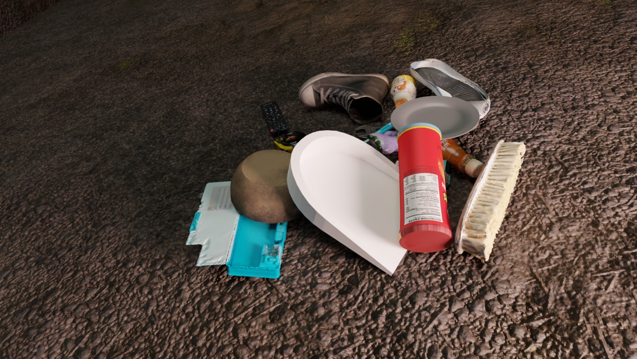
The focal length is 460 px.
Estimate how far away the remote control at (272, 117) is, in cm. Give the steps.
Edges: (268, 102), (281, 135)
Physical size parallel to the image plane ≈ 9.2 cm
Size in the image = √((281 − 268)² + (135 − 102)²) = 35 px
Distance from the camera = focal length × physical size / size in the image = 460 × 9.2 / 35 = 120.9 cm
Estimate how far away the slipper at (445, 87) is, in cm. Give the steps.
Edges: (414, 61), (489, 111)
Physical size parallel to the image plane ≈ 21.2 cm
Size in the image = √((489 − 414)² + (111 − 61)²) = 90 px
Distance from the camera = focal length × physical size / size in the image = 460 × 21.2 / 90 = 108.4 cm
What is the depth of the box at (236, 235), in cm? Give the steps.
Edges: (193, 218), (284, 242)
Physical size parallel to the image plane ≈ 17.8 cm
Size in the image = √((284 − 193)² + (242 − 218)²) = 94 px
Distance from the camera = focal length × physical size / size in the image = 460 × 17.8 / 94 = 87.1 cm
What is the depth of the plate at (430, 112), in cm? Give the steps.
Edges: (392, 111), (479, 121)
Physical size parallel to the image plane ≈ 18.0 cm
Size in the image = √((479 − 392)² + (121 − 111)²) = 88 px
Distance from the camera = focal length × physical size / size in the image = 460 × 18.0 / 88 = 94.1 cm
